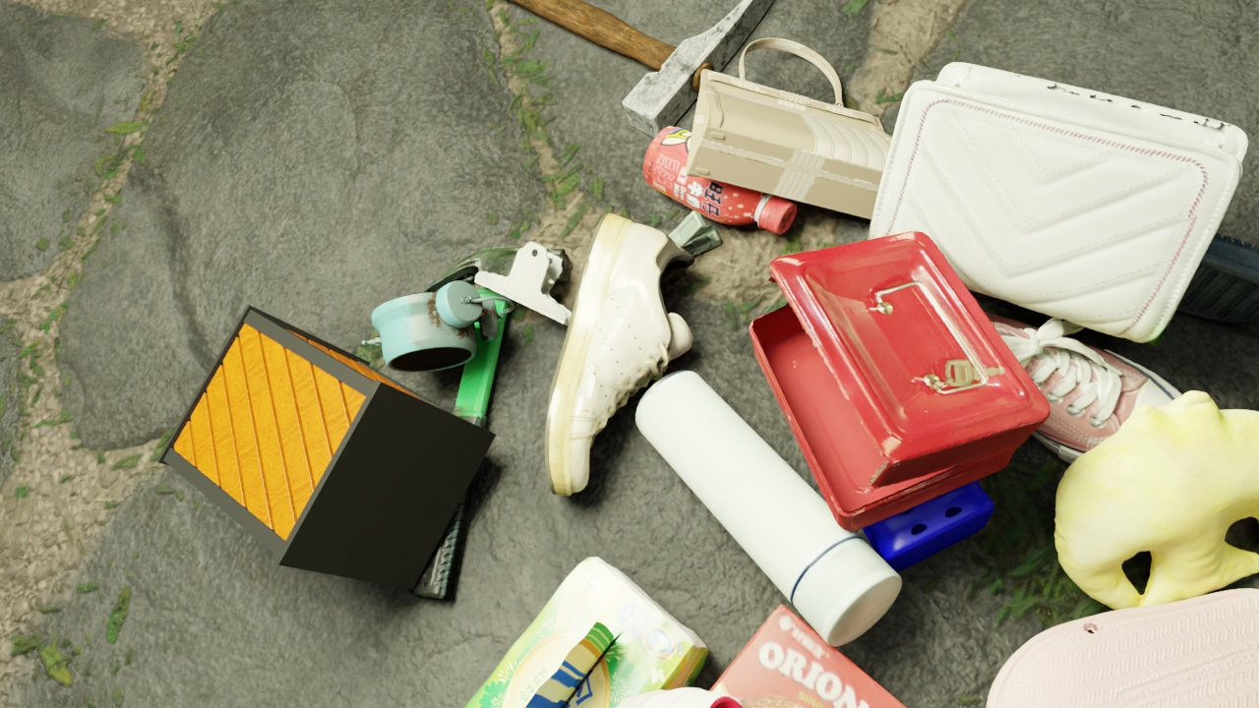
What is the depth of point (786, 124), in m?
0.751
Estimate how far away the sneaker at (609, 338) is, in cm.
74.4
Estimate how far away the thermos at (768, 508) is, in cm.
65.1
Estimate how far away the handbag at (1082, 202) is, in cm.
59.3
